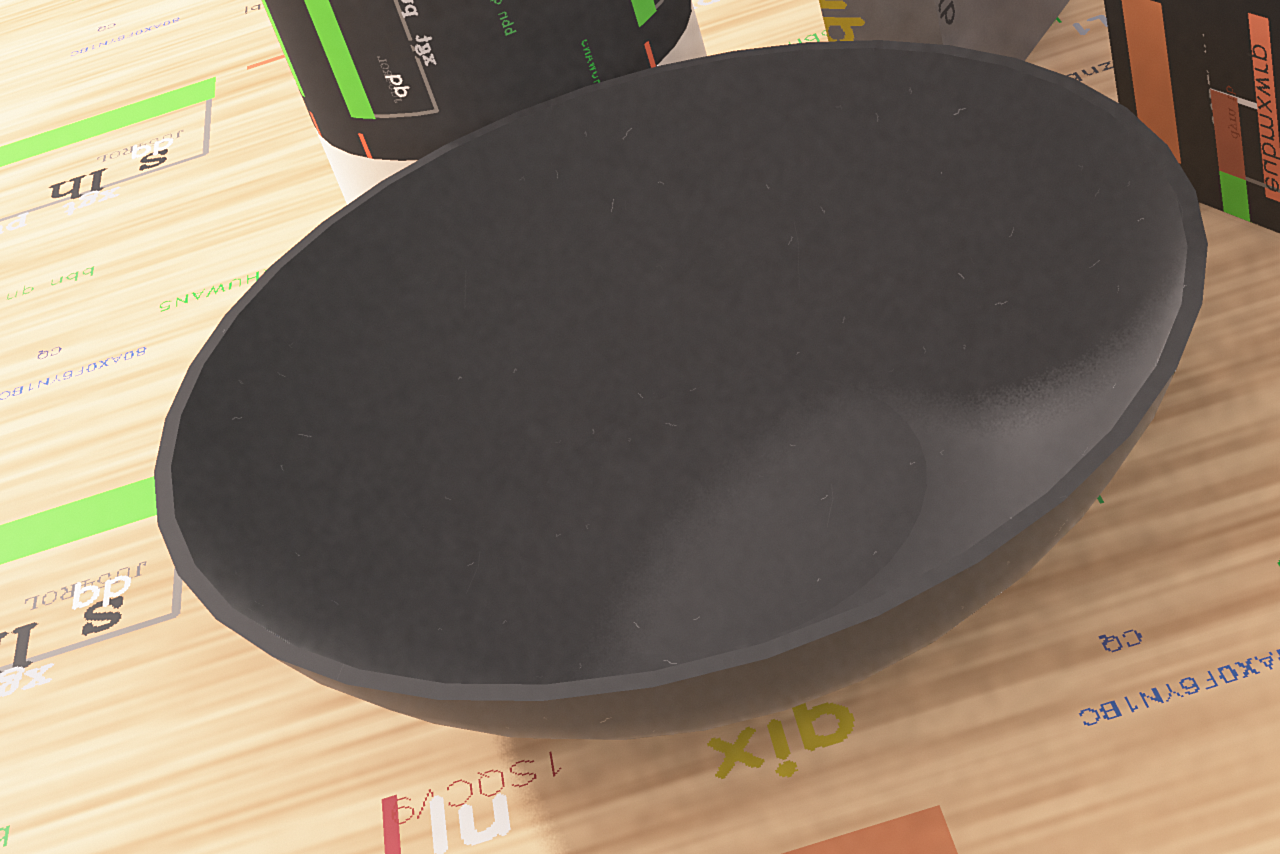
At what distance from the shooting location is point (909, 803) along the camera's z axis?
11.49 inches

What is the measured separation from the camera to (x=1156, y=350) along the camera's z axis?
0.300m

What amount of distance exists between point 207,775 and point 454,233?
0.118 m

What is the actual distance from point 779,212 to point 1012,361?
0.064m

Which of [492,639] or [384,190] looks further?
[384,190]

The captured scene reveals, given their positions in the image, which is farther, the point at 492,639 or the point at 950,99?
the point at 950,99

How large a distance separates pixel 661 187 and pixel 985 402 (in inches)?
3.39

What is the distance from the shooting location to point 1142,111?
15.36 inches

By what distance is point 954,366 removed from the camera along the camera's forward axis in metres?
0.360

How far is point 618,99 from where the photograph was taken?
1.299 ft

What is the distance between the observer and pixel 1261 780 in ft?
0.912

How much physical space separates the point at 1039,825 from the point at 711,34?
10.98 inches

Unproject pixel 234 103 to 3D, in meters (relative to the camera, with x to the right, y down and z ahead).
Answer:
(-0.114, -0.091, 0.556)

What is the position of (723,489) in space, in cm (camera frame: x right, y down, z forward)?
(1.5, 1.1, 35.5)

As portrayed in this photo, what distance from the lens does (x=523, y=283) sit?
395mm

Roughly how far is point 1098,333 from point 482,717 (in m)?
0.127

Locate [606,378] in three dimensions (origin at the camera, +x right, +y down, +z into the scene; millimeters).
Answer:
(-7, -10, 389)

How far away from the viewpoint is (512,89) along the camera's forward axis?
0.397 meters

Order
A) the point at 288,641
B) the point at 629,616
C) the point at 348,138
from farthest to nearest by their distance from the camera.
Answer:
the point at 348,138
the point at 629,616
the point at 288,641

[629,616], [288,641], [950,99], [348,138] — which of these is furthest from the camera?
[348,138]

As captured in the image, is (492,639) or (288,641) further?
(492,639)

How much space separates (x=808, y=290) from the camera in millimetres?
386

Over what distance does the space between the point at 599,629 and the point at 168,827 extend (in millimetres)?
79
